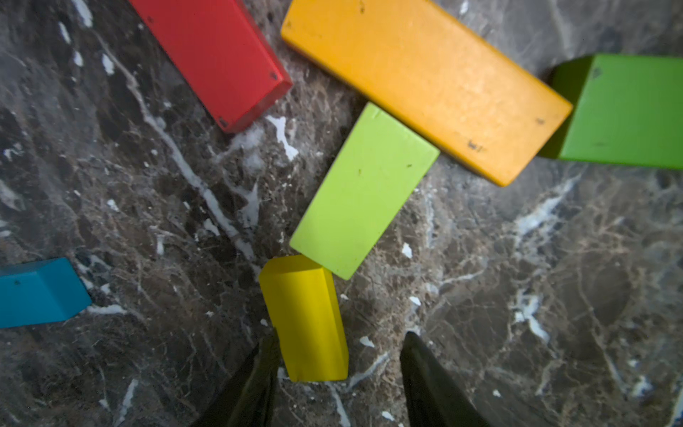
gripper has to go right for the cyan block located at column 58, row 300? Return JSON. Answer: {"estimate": false}
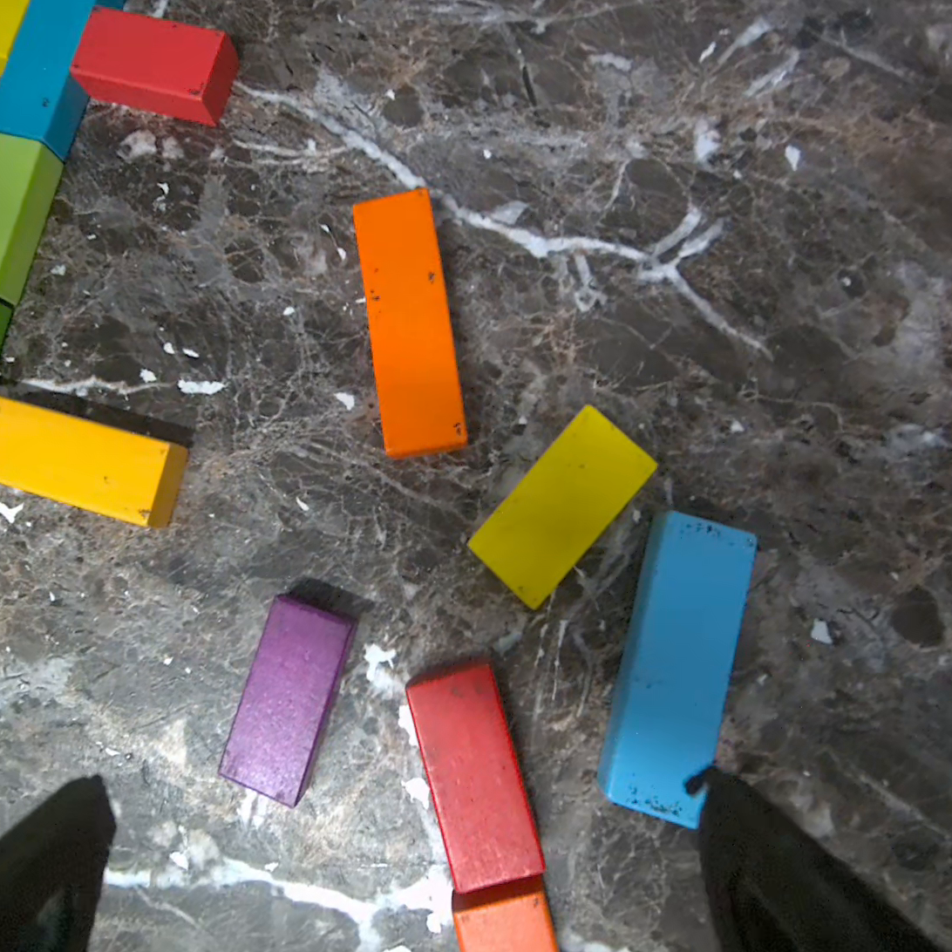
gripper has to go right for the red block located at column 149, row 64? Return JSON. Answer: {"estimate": false}
